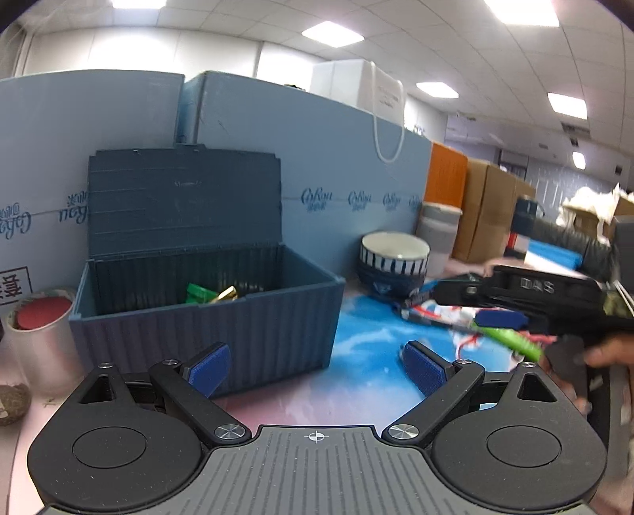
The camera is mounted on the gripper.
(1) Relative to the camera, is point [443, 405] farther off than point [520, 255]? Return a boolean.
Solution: False
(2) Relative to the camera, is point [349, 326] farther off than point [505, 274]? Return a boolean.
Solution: True
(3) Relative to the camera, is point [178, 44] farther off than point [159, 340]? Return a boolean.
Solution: True
